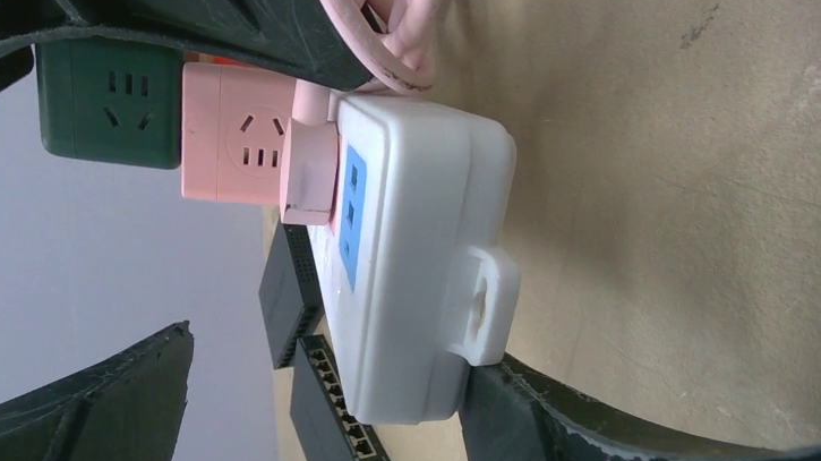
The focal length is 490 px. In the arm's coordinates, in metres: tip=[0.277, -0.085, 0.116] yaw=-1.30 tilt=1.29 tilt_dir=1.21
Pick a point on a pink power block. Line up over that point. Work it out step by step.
Pink power block: pixel (236, 97)
Where the gripper would land: (573, 306)
Offset right in the picture ~ -0.074 m
Offset up in the picture ~ 0.075 m
Picture right, in the arm's axes = (cos(yaw), sin(yaw)) = (cos(-1.30), sin(-1.30)) = (0.267, -0.964)
Picture up, in the arm's axes = (-sin(yaw), cos(yaw)) = (0.964, 0.267)
Move = offset right * picture right + offset up * picture up = -0.074 * (0.267, -0.964) + 0.075 * (0.964, 0.267) = (0.053, 0.091) m
Target = tip + move = (0.277, -0.085) + (0.053, 0.091) = (0.330, 0.006) m
Distance to move = sqrt(0.053**2 + 0.091**2) = 0.105 m
Lined up to begin with (within 0.02 m)? 0.105 >= 0.02, so no
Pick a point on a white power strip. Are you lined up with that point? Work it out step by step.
White power strip: pixel (419, 276)
Where the gripper would land: (573, 306)
Offset right in the picture ~ 0.044 m (measured in the arm's xy plane; from this camera angle, the point appears left of the landing spot)
Offset up in the picture ~ 0.031 m
Picture right, in the arm's axes = (cos(yaw), sin(yaw)) = (cos(-1.30), sin(-1.30)) = (0.267, -0.964)
Picture up, in the arm's axes = (-sin(yaw), cos(yaw)) = (0.964, 0.267)
Move = offset right * picture right + offset up * picture up = 0.044 * (0.267, -0.964) + 0.031 * (0.964, 0.267) = (0.042, -0.034) m
Target = tip + move = (0.277, -0.085) + (0.042, -0.034) = (0.319, -0.119) m
Distance to move = sqrt(0.042**2 + (-0.034)**2) = 0.054 m
Lined up (within 0.02 m)? 0.054 >= 0.02, so no
